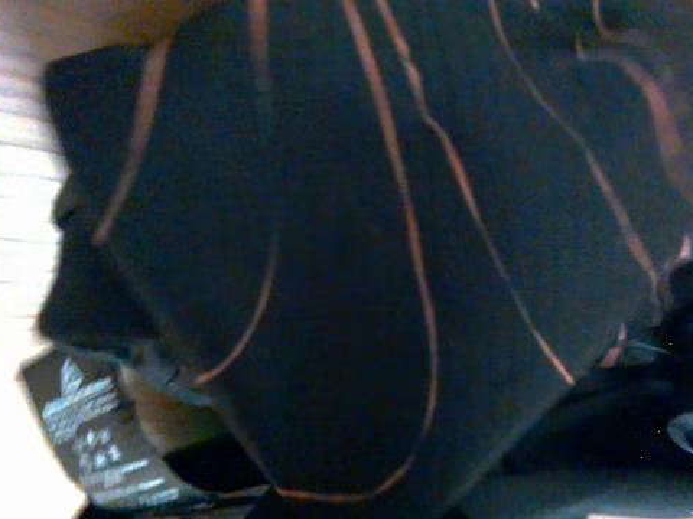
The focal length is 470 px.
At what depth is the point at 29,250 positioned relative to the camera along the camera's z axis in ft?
0.285

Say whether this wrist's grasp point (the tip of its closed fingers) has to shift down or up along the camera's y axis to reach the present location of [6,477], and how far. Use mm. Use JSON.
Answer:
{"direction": "down", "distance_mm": 25}

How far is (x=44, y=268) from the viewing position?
9.0 cm

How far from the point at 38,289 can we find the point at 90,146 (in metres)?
0.037

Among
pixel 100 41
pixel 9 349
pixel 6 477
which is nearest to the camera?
pixel 100 41

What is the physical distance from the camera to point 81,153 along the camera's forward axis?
0.237 ft

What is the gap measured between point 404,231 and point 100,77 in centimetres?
5.3

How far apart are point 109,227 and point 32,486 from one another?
3.7 centimetres

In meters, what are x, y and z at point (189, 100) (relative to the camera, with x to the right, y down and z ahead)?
(-0.024, -0.024, 0.072)

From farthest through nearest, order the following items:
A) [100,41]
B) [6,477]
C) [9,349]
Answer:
[6,477]
[9,349]
[100,41]

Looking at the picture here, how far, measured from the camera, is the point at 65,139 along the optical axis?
72mm

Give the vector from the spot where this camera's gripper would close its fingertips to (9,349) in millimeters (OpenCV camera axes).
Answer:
(-72, -15, 5)

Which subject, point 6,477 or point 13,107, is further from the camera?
point 6,477

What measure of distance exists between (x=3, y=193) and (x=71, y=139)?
19mm

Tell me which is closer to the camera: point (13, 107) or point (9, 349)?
point (13, 107)

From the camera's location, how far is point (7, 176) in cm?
7.8

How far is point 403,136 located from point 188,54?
0.035 meters

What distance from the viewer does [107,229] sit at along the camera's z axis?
7.3 centimetres

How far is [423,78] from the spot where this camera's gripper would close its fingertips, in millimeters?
67

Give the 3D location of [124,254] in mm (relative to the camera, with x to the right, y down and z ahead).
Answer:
(-34, -1, 73)

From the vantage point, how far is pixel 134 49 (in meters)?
0.071

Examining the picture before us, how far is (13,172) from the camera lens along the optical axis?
0.255ft

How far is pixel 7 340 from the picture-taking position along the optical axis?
9.9 cm

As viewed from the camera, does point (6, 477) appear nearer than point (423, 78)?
No

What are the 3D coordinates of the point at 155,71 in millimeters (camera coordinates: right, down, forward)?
(-29, -29, 71)
